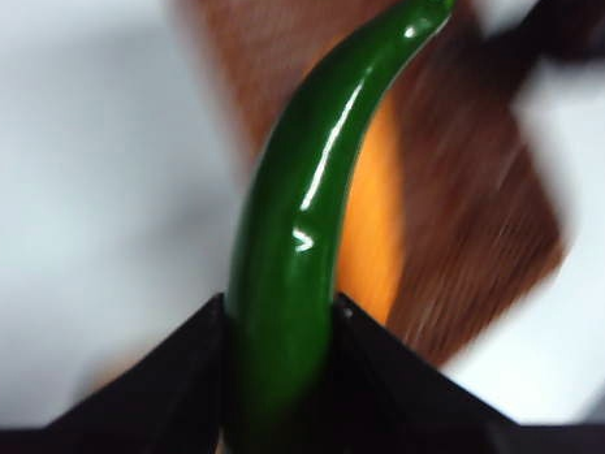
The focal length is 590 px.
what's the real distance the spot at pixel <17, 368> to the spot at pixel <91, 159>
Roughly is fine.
0.16 m

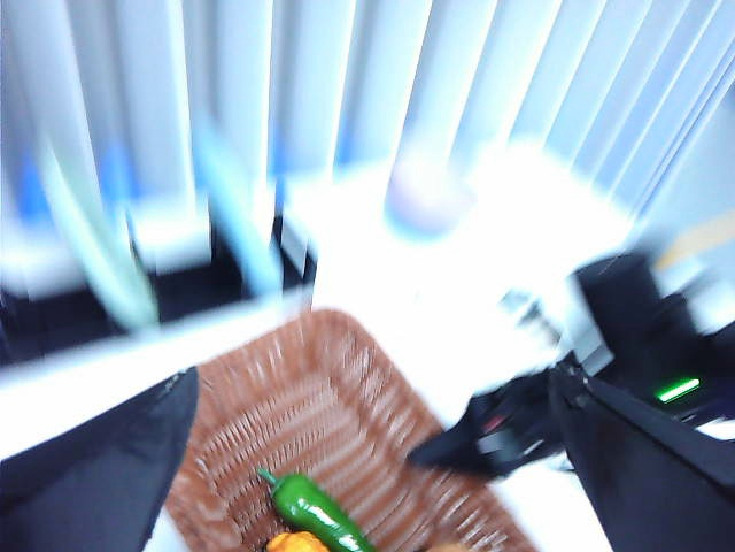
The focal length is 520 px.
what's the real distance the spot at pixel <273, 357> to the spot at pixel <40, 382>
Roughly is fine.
0.24 m

